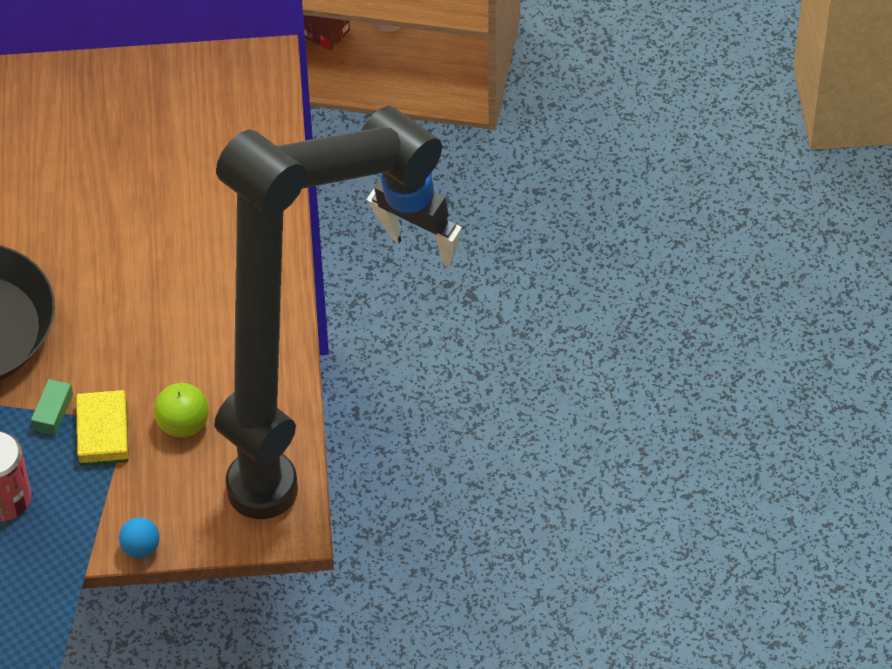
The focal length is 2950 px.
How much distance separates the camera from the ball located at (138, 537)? Approx. 3.78 m.
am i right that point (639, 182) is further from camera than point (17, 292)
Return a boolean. True
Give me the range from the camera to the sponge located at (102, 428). Approx. 3.91 m.
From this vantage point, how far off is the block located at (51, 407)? Approx. 3.93 m.
